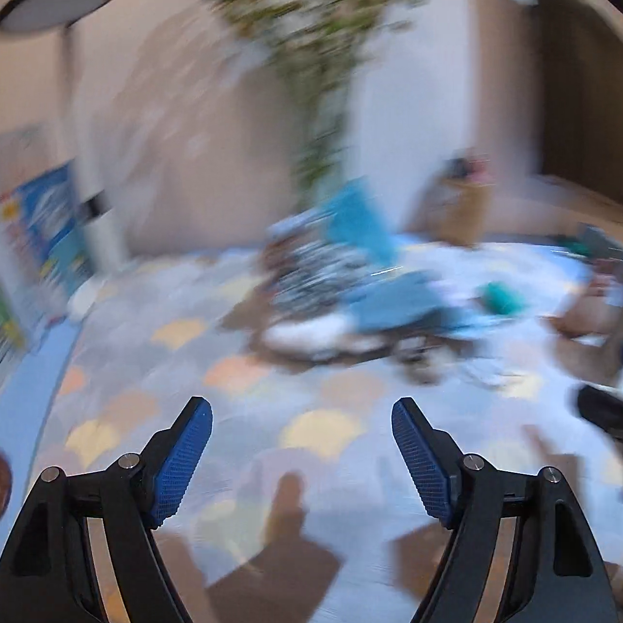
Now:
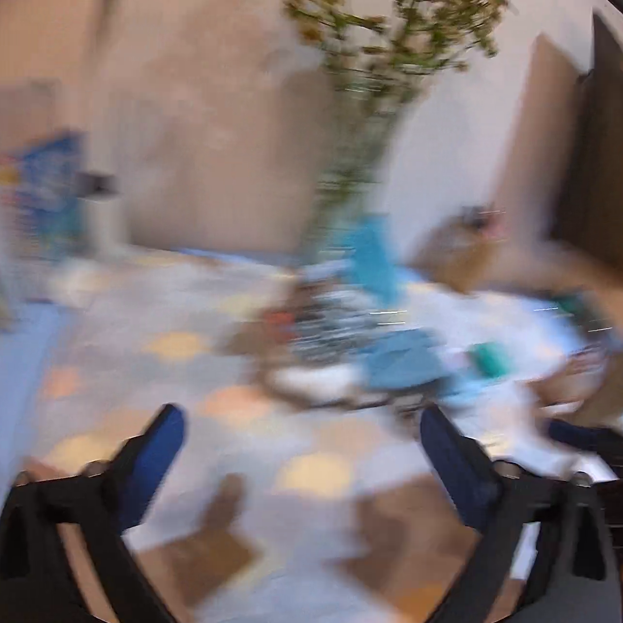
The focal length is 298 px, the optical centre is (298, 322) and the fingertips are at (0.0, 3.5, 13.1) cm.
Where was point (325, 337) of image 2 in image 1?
[305, 285]
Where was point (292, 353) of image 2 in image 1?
[277, 309]
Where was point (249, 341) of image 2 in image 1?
[247, 317]
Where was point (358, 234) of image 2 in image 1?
[339, 199]
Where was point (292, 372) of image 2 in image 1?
[282, 327]
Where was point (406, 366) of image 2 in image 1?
[399, 304]
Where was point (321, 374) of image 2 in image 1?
[311, 325]
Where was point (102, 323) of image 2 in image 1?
[111, 324]
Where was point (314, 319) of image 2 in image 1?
[293, 271]
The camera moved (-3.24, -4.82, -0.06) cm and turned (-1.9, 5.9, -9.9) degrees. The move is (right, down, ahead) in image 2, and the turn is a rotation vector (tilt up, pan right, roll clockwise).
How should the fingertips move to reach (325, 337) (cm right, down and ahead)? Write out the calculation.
Same point in image 1: (305, 285)
Lens distortion: small
With the camera's turn undone = (305, 285) rotated by (1.9, -5.9, 9.9) degrees = (282, 274)
Parallax in y = 274 - 337 = -63 px
Pixels from centre = 274 - 322 = -48 px
Depth = (focal length * move down - pixels from centre * move ahead) / parallax = (298 * (-4.82) - (-48) * (-0.06)) / (-63) = (-1436.36 - 2.88) / (-63) = -1439.24 / (-63) = 22.8 cm
Right of the camera = (x - centre x) * depth / focal length = (325 - 298) * 22.8 / 298 = 2.1 cm
Down from the camera = (y - centre y) * depth / focal length = (337 - 322) * 22.8 / 298 = 1.1 cm
Offset = (right, down, depth) - fingertips = (2.1, 1.1, 22.8) - (0.0, 3.5, 13.1) = (2.1, -2.4, 9.7) cm
Is that point where the fingertips would close? no
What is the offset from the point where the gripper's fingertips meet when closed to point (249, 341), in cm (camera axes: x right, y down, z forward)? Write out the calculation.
Same point in image 1: (247, 317)
Lens distortion: small
With the camera's turn undone = (247, 317) rotated by (1.9, -5.9, 9.9) degrees = (217, 295)
Parallax in y = 295 - 341 = -46 px
Pixels from centre = 295 - 322 = -27 px
Depth = (focal length * move down - pixels from centre * move ahead) / parallax = (298 * (-4.82) - (-27) * (-0.06)) / (-46) = (-1436.36 - 1.62) / (-46) = -1437.98 / (-46) = 31.3 cm
Right of the camera = (x - centre x) * depth / focal length = (249 - 298) * 31.3 / 298 = -5.1 cm
Down from the camera = (y - centre y) * depth / focal length = (341 - 322) * 31.3 / 298 = 2.0 cm
Offset = (right, down, depth) - fingertips = (-5.1, 2.0, 31.3) - (0.0, 3.5, 13.1) = (-5.1, -1.5, 18.2) cm
Is that point where the fingertips would close? no
